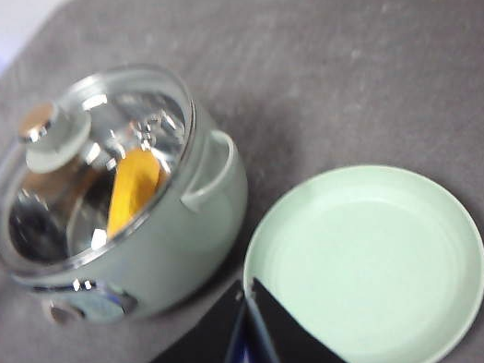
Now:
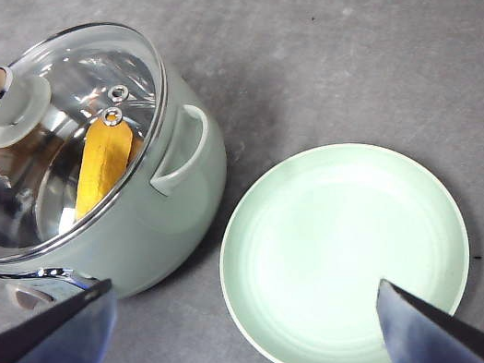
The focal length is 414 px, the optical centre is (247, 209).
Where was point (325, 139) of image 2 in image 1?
[341, 165]
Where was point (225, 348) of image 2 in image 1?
hidden
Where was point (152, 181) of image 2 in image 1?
[183, 198]
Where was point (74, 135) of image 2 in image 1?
[106, 167]
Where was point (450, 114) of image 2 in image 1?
[458, 138]
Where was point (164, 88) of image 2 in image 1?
[193, 117]
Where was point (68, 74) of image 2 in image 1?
[107, 110]
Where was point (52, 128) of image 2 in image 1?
[87, 160]
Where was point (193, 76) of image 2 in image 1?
[214, 113]
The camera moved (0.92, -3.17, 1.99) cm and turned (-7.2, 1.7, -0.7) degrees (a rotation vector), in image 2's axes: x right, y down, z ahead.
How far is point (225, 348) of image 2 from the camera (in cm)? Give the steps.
Same point in image 1: hidden, so can't triangulate
Depth by eye ≈ 36.9 cm
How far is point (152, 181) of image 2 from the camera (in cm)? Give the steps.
Same point in image 1: (183, 198)
Lens distortion: small
With the camera's turn undone = (183, 198) rotated by (7.2, -1.7, 0.7) degrees = (170, 144)
Disparity in y = 144 - 181 = -37 px
Pixels from centre = 144 - 209 = -65 px
Depth = (focal length × move down - pixels from centre × move ahead) / disparity = (414 × (-3.17) - (-65) × 1.99) / (-37) = (-1312.38 - (-129.35)) / (-37) = -1183.03 / (-37) = 32.0 cm
